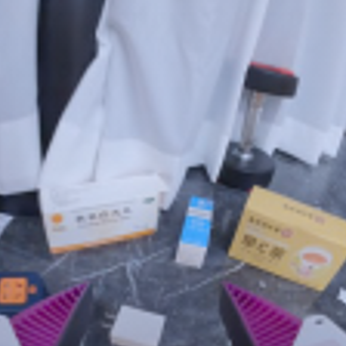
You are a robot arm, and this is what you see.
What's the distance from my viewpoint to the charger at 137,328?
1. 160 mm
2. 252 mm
2. 252 mm
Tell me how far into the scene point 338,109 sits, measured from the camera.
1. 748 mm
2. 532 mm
1. 748 mm
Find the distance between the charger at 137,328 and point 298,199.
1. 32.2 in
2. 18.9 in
2. 18.9 in
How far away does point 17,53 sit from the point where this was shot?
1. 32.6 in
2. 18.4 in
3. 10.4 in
3. 10.4 in
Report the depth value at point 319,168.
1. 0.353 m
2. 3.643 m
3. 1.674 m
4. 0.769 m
4. 0.769 m
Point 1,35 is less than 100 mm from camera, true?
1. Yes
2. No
2. No
